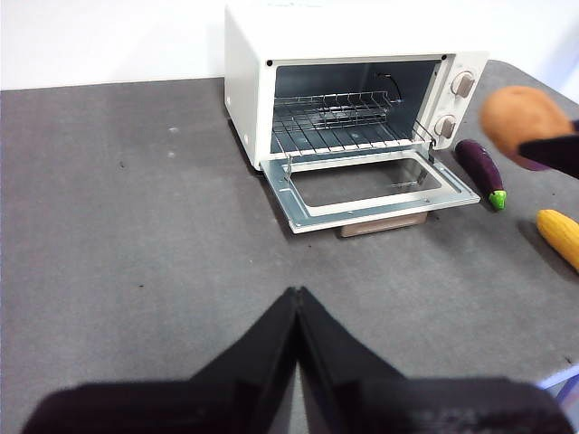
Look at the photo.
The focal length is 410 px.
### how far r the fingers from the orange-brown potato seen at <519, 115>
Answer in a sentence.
Distance is 34 centimeters.

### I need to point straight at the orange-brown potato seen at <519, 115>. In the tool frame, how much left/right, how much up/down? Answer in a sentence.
It's 20 centimeters to the right and 3 centimeters up.

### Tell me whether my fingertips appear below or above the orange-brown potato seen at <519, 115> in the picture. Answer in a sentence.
The fingertips appear below the orange-brown potato seen at <519, 115> in the picture.

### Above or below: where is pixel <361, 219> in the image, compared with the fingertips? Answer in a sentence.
Pixel <361, 219> appears above the fingertips in the image.

